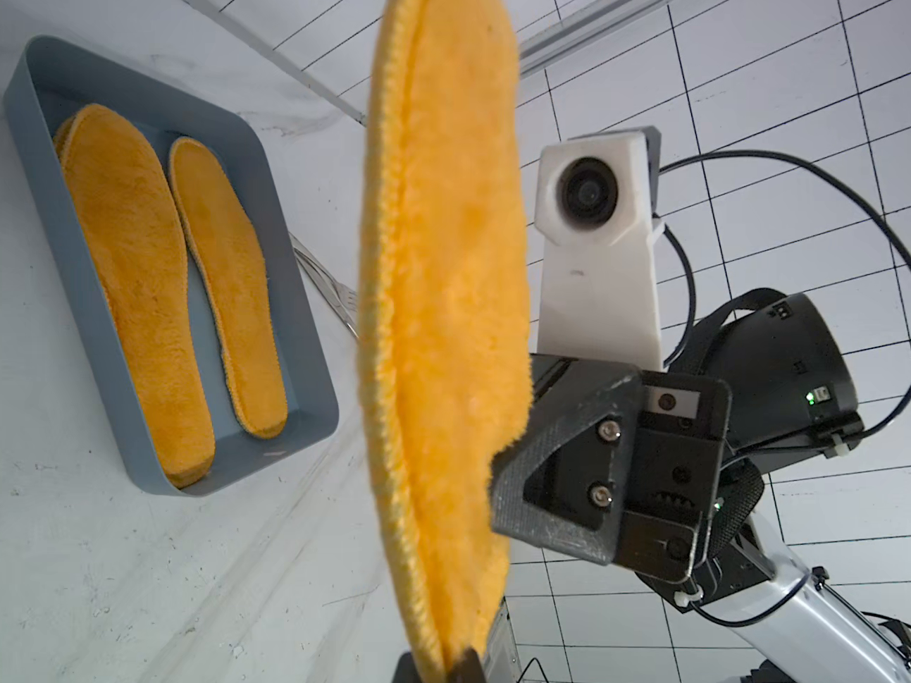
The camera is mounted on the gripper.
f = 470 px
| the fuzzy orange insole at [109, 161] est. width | 6 centimeters. |
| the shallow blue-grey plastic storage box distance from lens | 29 centimeters. |
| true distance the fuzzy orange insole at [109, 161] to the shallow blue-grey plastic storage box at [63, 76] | 5 centimeters. |
